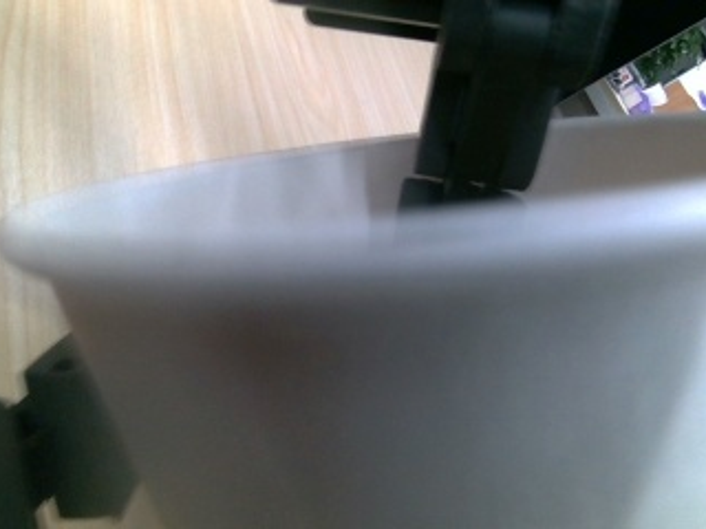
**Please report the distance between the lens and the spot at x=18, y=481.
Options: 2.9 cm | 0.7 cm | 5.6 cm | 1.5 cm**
5.6 cm

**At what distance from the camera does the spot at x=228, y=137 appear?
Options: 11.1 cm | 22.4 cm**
22.4 cm

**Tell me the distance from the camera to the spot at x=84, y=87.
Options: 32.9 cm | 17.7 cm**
17.7 cm

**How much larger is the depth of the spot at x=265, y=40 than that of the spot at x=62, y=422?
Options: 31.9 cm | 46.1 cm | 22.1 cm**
22.1 cm

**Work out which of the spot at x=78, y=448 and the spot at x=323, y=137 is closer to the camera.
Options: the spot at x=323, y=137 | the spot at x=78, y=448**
the spot at x=78, y=448

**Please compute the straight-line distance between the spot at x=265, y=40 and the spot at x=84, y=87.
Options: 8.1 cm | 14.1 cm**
14.1 cm

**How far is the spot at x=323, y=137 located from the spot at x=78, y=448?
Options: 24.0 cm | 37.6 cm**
24.0 cm

